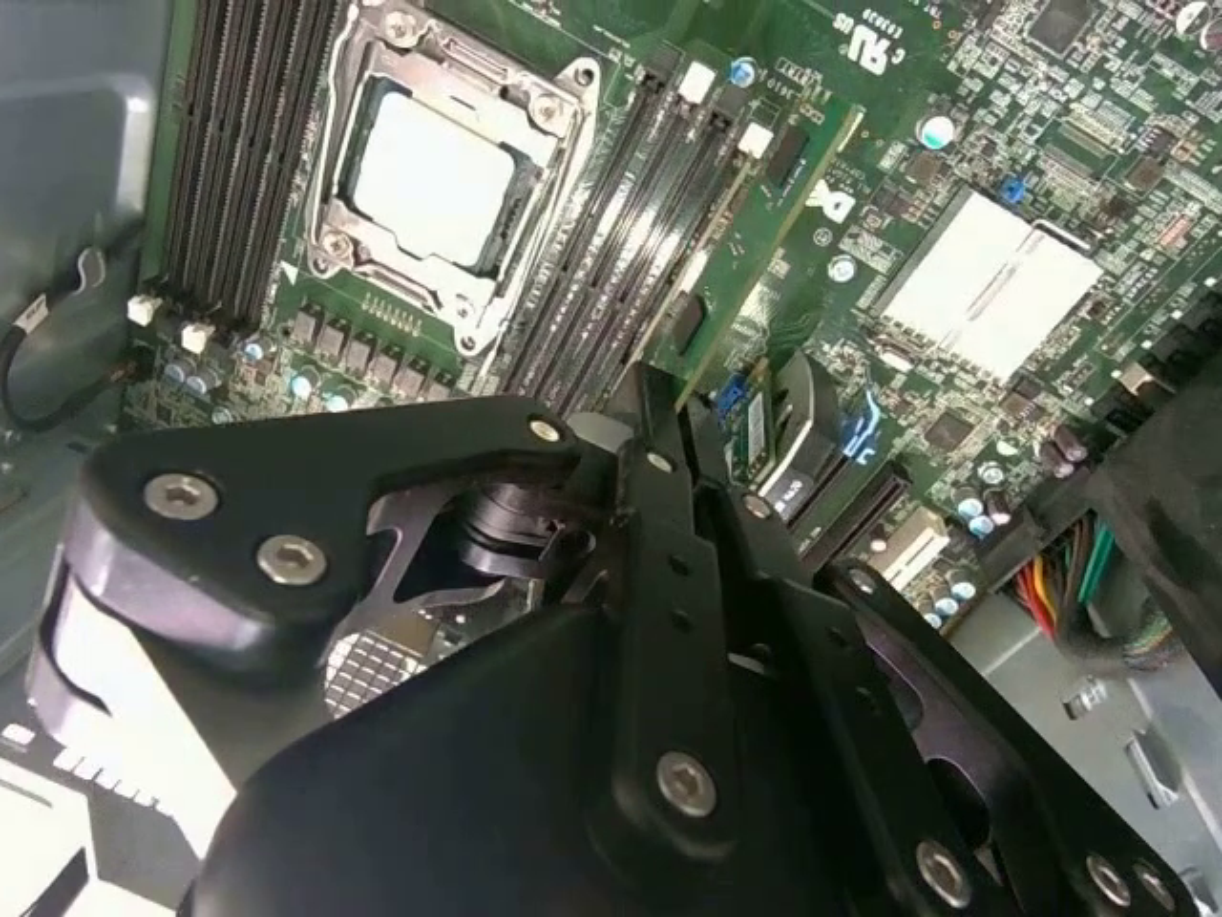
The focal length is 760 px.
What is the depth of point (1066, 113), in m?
0.197
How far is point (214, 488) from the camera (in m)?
0.076
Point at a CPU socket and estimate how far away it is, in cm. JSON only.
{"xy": [451, 148], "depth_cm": 22.2}
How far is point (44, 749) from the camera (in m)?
0.208
